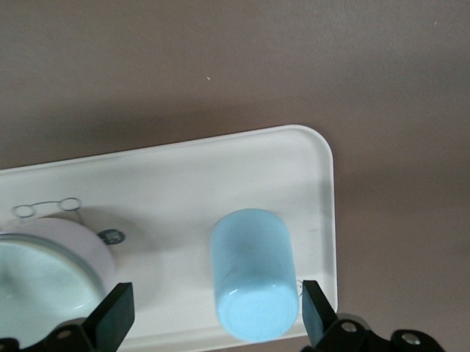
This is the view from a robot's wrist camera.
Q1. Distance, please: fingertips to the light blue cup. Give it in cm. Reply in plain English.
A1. 3.2 centimetres in a straight line.

